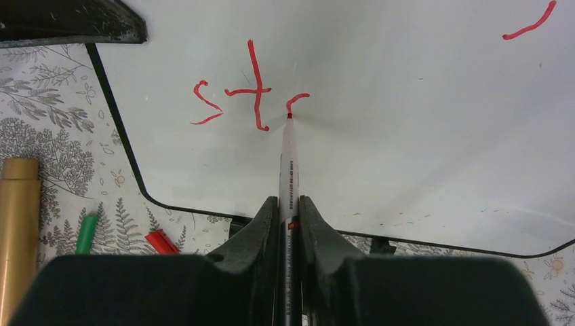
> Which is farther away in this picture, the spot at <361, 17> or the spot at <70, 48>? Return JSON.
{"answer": "spot at <70, 48>"}
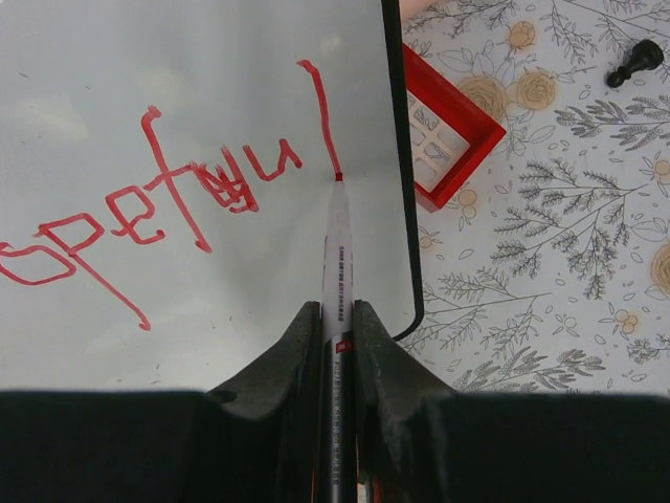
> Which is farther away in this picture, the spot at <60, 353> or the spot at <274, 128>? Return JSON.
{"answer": "spot at <60, 353>"}
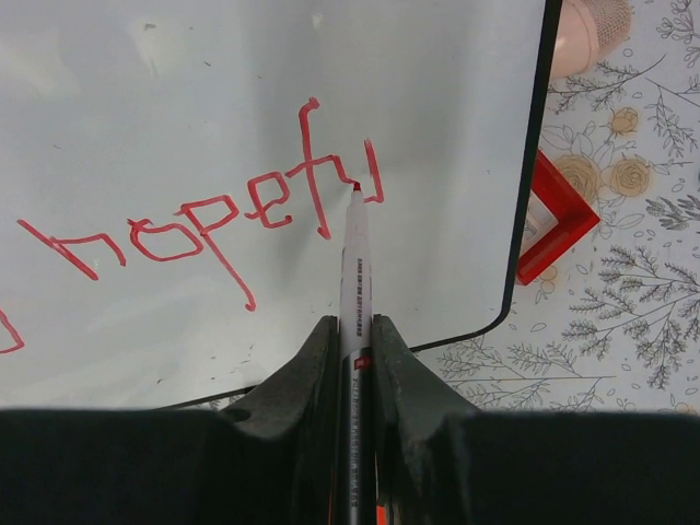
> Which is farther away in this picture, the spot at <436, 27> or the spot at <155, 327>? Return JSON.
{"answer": "spot at <155, 327>"}
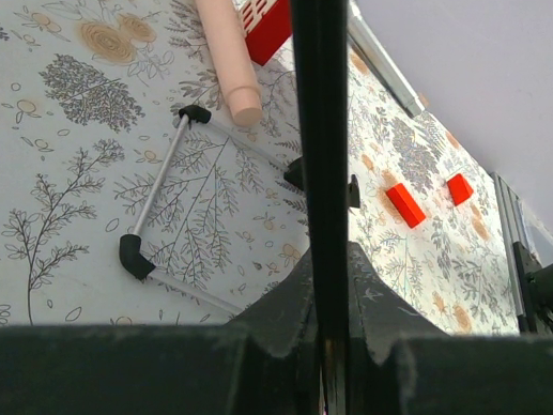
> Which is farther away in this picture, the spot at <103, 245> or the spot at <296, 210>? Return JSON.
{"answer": "spot at <296, 210>"}
